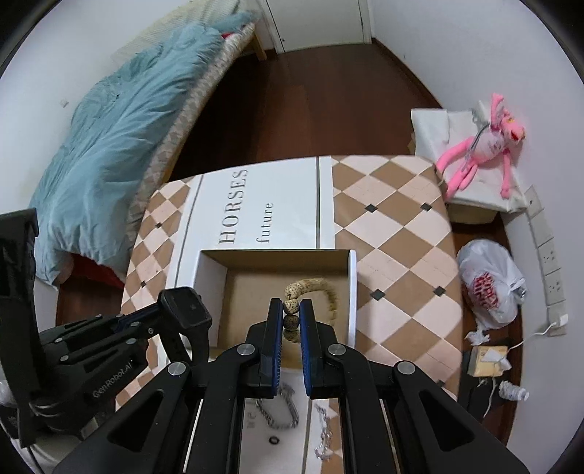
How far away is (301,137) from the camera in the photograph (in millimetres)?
1001

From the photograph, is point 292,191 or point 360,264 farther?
point 292,191

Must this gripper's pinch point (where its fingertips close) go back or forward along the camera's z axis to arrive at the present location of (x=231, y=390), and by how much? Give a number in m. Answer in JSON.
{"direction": "back", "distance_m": 0.074}

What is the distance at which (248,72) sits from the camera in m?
1.496

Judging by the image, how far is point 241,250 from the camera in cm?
25.1

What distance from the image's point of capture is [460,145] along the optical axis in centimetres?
53.4

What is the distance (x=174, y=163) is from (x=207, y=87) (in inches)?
15.62

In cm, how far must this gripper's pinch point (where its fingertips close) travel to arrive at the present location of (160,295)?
11.3

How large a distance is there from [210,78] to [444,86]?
3.624ft

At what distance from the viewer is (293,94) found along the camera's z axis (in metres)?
1.176

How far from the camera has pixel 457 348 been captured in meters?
0.202

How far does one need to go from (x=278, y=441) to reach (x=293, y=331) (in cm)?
22.1

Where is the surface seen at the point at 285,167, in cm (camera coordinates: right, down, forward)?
(-0.8, -13.6, 36.3)

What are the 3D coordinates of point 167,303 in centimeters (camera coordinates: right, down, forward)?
(-9.8, 4.4, 15.6)

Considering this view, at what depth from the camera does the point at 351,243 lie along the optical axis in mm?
288

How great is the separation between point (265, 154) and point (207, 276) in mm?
883

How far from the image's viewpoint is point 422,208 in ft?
0.919

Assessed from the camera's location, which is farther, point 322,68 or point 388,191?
point 322,68

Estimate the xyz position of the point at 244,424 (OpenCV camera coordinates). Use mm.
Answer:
(-62, 236, 228)

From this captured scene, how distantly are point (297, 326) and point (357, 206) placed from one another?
229 mm

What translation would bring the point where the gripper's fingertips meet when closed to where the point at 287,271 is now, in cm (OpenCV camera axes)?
(-0.6, -0.7, 16.4)

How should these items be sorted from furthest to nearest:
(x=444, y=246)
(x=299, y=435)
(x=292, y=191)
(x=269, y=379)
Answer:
(x=292, y=191) → (x=444, y=246) → (x=299, y=435) → (x=269, y=379)

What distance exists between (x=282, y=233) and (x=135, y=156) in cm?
44.4

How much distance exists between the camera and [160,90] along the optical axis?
0.494m

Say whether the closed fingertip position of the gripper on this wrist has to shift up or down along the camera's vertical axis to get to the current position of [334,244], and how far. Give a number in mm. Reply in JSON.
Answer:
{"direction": "up", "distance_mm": 41}

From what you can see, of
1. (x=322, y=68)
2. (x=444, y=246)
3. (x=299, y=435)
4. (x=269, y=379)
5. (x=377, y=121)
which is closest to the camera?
(x=269, y=379)

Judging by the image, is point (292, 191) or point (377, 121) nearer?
point (292, 191)
